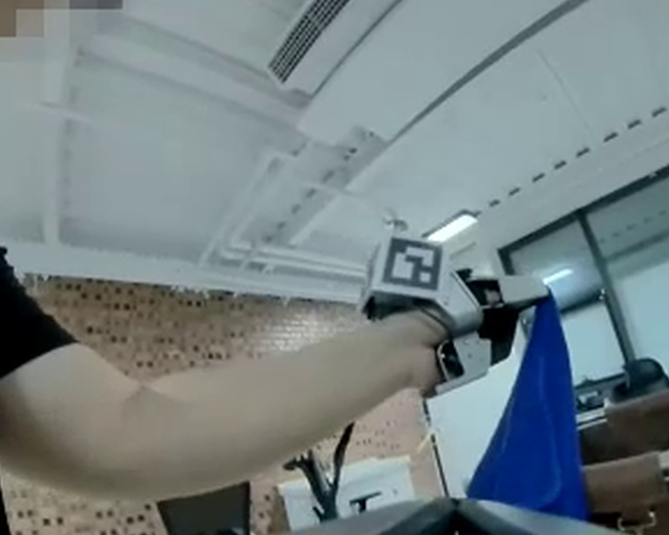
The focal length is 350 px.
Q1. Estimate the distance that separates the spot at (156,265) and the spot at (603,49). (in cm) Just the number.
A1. 378.9

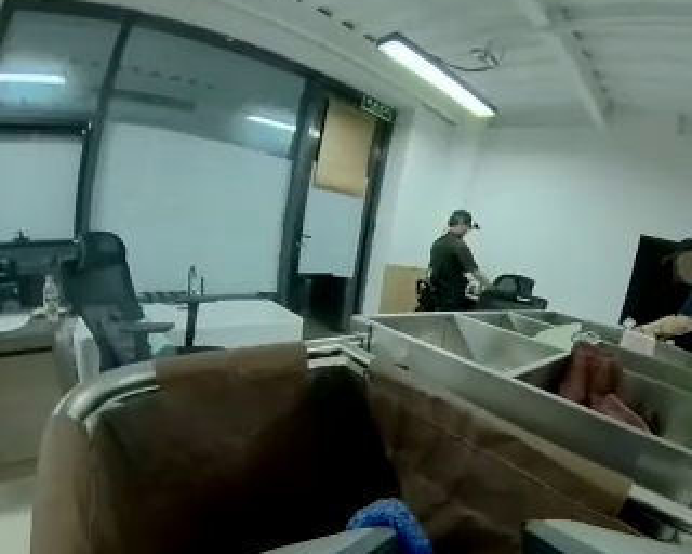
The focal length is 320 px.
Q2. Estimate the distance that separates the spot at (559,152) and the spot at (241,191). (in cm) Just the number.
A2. 301.0

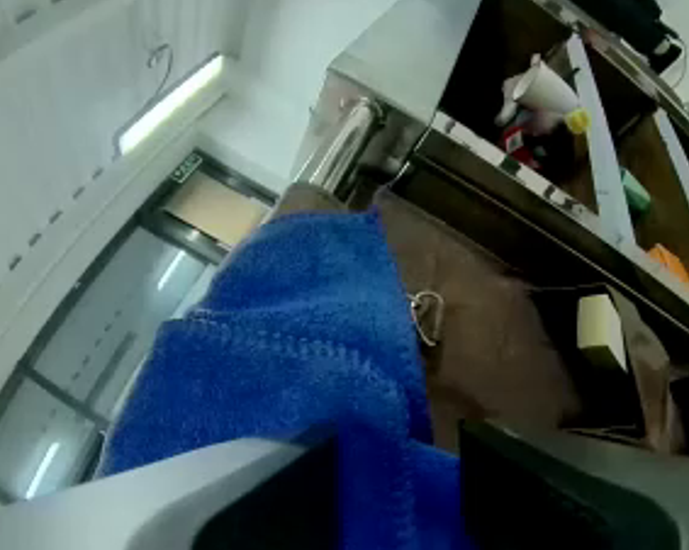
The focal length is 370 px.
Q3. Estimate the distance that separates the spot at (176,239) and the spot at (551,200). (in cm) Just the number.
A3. 365.3

